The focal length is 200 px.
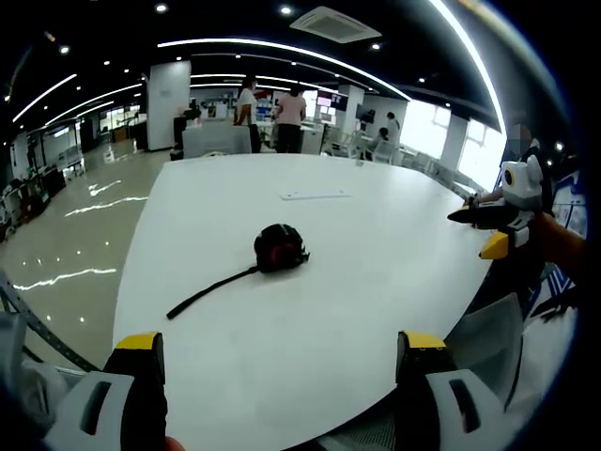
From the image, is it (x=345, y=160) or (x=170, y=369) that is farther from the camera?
(x=345, y=160)

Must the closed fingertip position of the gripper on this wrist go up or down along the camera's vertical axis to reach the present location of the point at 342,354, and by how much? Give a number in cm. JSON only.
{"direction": "down", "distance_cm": 11.4}

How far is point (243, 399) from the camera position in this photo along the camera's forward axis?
7.21 inches

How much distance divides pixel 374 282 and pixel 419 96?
281.01 inches

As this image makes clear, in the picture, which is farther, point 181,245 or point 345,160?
point 345,160

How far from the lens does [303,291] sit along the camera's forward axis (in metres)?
0.339

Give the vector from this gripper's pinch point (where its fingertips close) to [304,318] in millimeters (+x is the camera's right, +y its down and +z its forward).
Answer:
(21, 69, 180)

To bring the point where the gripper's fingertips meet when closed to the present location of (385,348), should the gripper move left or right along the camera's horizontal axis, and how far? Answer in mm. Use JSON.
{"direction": "right", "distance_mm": 153}

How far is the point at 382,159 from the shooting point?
11.341ft

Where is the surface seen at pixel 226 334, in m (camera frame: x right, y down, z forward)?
(-0.091, 0.140, 0.256)

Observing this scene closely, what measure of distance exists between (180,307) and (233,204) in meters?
0.351

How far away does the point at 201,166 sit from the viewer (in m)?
0.800

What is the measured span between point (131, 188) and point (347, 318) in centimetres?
340.8

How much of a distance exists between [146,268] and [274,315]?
0.888ft

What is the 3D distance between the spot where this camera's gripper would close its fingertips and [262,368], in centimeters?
16.3

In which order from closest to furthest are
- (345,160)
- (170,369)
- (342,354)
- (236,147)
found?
(170,369) < (342,354) < (236,147) < (345,160)

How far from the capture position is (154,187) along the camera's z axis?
1.969 ft

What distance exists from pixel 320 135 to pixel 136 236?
3.852m

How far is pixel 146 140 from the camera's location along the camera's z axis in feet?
12.903

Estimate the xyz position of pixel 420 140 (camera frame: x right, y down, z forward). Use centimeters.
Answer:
(404.8, -301.1, 460.1)

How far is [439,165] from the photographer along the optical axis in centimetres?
406.6

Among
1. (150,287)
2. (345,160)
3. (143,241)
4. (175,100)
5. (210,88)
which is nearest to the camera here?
(150,287)

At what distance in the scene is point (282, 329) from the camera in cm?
27.7

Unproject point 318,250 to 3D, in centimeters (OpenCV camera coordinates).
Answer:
(6.6, 2.7, 43.7)

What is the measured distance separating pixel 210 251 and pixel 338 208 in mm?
417

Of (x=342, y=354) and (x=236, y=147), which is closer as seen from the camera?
(x=342, y=354)

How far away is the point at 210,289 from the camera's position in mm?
313
